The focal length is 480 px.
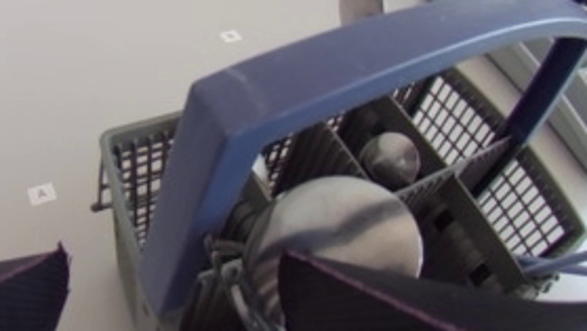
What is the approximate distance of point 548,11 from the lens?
0.145 metres

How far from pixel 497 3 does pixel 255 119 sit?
93 millimetres

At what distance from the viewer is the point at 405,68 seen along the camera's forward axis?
0.103 metres

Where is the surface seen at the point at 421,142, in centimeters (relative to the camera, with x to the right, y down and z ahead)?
(6.9, -1.1, 24.8)

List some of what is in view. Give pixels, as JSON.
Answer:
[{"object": "basket", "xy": [150, 184]}]

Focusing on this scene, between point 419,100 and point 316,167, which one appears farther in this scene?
point 419,100

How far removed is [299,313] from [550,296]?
342mm

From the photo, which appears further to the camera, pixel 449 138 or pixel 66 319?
pixel 449 138

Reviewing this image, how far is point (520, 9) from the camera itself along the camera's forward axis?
13.6 centimetres

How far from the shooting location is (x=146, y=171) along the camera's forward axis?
210mm

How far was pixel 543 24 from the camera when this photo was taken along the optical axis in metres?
0.139

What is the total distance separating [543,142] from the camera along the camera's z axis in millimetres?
472

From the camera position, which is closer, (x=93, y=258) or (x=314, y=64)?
(x=314, y=64)

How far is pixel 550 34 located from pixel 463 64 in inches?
15.29

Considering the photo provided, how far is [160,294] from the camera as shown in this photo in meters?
0.138

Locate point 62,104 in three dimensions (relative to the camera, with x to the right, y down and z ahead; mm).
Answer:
(-177, -47, 335)

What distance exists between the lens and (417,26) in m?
0.112

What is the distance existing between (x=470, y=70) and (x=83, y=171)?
0.419 meters
